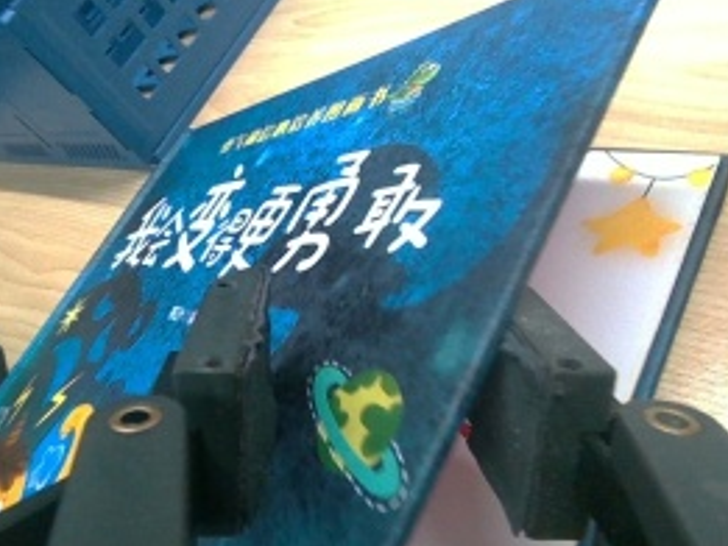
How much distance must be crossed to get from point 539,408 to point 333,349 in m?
0.03

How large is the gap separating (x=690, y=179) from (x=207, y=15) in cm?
24.5

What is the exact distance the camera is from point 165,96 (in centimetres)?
28.7

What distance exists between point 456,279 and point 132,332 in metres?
0.12

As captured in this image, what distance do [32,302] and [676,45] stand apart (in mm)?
273

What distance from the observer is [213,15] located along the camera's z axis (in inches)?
11.94

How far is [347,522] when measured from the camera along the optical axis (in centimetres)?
7.0

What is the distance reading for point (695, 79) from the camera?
6.68 inches

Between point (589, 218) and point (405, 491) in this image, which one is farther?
point (589, 218)

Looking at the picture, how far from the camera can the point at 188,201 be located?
216 millimetres

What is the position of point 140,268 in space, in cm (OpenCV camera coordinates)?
(-7.7, -0.2, 20.2)

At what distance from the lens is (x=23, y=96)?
28.2cm

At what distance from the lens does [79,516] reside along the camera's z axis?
0.05 meters

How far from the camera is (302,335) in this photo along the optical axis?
3.90 inches

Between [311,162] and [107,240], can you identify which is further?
[107,240]

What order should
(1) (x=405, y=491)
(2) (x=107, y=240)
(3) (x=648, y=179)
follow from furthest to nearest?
1. (2) (x=107, y=240)
2. (3) (x=648, y=179)
3. (1) (x=405, y=491)

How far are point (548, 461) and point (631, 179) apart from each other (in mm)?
109

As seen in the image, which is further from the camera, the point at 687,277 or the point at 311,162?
the point at 311,162

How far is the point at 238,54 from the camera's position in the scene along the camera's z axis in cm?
31.6

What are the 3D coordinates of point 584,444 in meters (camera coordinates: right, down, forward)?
(0.025, 0.020, 0.072)

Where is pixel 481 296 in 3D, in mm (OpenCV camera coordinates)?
(15, 3, 79)

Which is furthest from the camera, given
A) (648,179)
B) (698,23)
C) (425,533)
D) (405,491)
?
(698,23)
